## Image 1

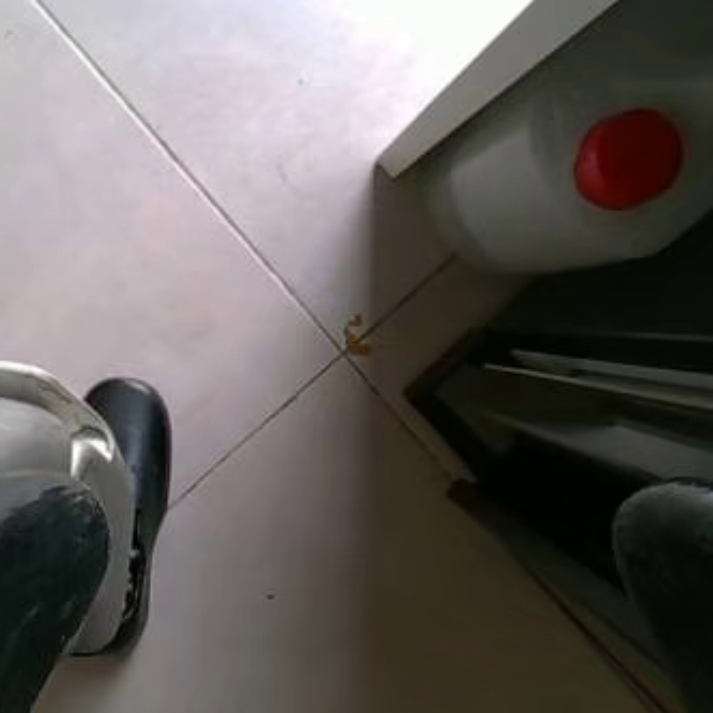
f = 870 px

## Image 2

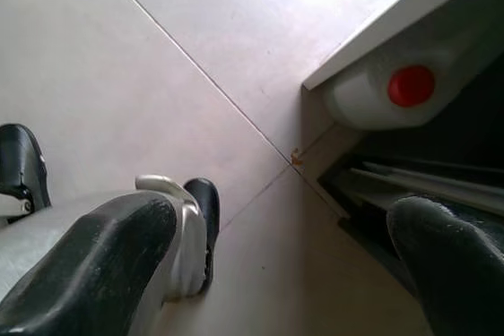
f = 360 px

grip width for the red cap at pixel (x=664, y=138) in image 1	0.047 meters.
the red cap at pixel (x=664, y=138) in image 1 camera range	0.376 meters.
